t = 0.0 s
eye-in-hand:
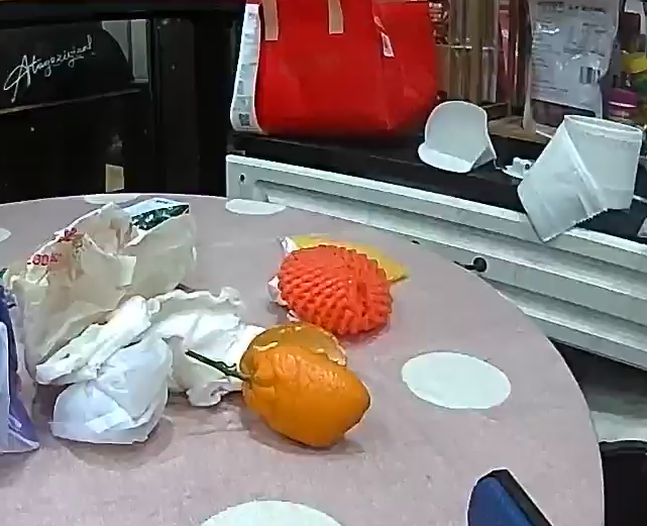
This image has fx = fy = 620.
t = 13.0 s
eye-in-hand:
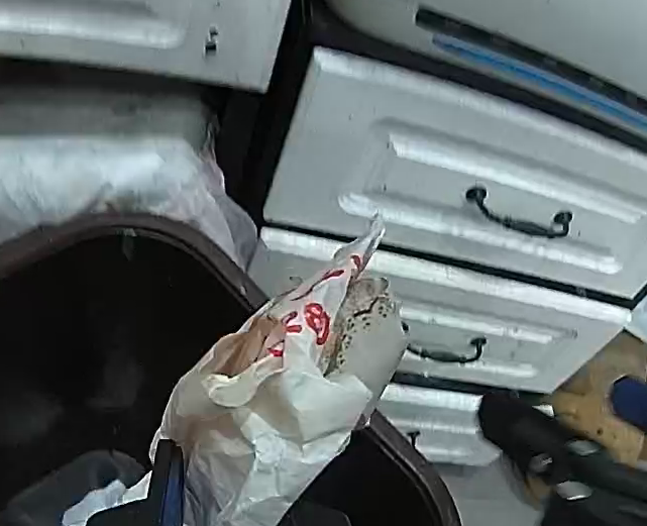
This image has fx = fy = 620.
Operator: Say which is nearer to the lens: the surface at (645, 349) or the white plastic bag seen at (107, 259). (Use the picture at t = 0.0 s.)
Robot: white plastic bag seen at (107, 259)
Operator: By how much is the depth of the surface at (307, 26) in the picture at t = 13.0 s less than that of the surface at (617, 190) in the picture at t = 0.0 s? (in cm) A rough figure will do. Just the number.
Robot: 25
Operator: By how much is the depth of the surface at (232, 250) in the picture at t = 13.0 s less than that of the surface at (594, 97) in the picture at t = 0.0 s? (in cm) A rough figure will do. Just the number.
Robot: 30
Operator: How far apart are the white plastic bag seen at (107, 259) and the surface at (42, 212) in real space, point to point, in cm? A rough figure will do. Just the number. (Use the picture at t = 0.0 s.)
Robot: 47
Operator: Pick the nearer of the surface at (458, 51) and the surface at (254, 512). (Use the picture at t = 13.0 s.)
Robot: surface at (254, 512)
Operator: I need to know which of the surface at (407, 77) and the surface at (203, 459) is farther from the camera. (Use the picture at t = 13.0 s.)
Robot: surface at (407, 77)
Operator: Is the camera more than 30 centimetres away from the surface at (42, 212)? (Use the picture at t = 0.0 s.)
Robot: yes
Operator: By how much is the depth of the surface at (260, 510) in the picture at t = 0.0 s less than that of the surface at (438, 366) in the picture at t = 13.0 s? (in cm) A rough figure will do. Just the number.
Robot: 42
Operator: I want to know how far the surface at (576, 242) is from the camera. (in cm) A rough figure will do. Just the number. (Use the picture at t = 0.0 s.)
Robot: 69
